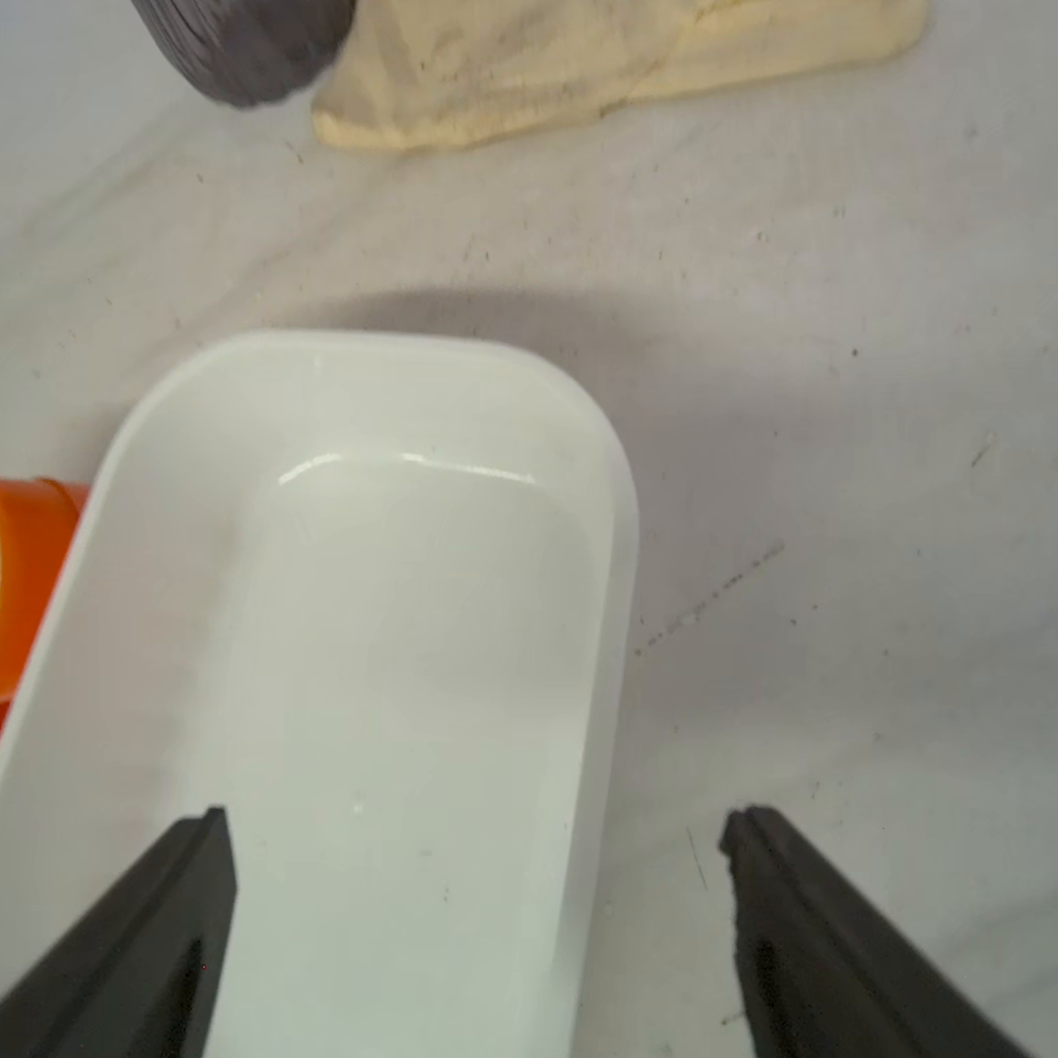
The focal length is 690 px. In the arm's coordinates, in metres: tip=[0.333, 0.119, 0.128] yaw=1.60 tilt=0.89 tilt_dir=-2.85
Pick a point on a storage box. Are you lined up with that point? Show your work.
Storage box: at (369, 347)
Going straight down, the gripper lands at: (595, 800)
Error right in the picture: about -0.046 m
Error up in the picture: about 0.110 m
Picture right, in the arm's axes = (cos(yaw), sin(yaw)) = (cos(1.60), sin(1.60)) = (-0.029, 1.000)
Picture up, in the arm's axes = (-sin(yaw), cos(yaw)) = (-1.000, -0.029)
Move = error right * picture right + error up * picture up = -0.046 * (-0.029, 1.000) + 0.110 * (-1.000, -0.029) = (-0.109, -0.049) m
Goal = tip + move = (0.333, 0.119) + (-0.109, -0.049) = (0.224, 0.070) m
Distance to move = sqrt((-0.109)^2 + (-0.049)^2) = 0.120 m
Lined up (within 0.02 m)? 0.120 >= 0.02, so no
